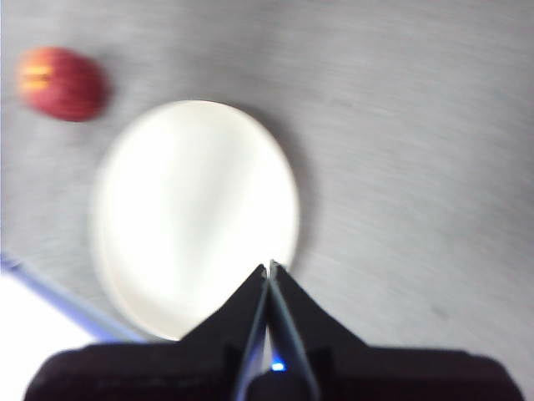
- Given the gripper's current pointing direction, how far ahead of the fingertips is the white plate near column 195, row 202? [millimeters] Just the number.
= 205
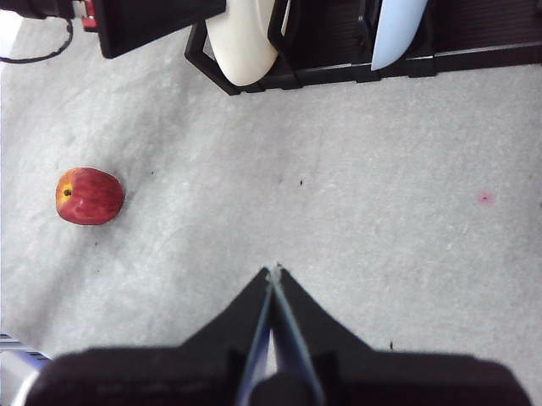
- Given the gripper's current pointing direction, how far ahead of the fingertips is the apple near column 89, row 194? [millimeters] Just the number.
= 312
